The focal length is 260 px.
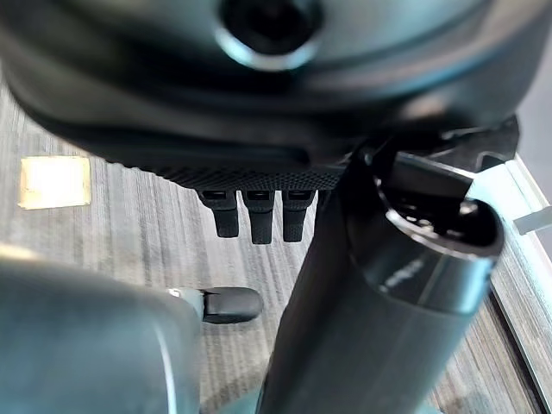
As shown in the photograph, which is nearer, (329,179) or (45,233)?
(329,179)

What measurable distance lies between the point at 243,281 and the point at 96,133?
0.560m

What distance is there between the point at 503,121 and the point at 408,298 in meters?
0.049

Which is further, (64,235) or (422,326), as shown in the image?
(64,235)

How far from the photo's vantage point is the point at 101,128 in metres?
0.060

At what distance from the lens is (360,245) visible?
0.208 feet

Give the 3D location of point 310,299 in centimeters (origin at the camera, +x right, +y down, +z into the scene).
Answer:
(0.7, 2.5, 8.0)

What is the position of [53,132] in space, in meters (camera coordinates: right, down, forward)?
(-0.057, -0.021, 0.063)

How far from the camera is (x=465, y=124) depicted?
2.44 inches

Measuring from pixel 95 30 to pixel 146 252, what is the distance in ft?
2.020

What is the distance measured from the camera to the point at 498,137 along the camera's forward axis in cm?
6.4

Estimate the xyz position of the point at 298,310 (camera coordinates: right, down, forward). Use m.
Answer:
(0.003, 0.029, 0.083)

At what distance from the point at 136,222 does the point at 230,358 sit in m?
0.367

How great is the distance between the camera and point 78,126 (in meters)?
0.060

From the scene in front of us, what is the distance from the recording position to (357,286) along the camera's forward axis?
0.064m

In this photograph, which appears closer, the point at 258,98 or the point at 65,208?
the point at 258,98

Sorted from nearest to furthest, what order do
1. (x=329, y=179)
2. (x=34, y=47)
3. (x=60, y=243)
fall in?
(x=34, y=47), (x=329, y=179), (x=60, y=243)

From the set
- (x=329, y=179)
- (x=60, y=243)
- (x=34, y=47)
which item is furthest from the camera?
(x=60, y=243)

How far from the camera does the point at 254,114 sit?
0.059 m

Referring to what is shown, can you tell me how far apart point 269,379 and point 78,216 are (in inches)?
26.29

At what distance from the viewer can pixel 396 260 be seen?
0.193 feet

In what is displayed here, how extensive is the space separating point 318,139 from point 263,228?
0.129m

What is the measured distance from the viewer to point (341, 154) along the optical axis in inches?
2.73
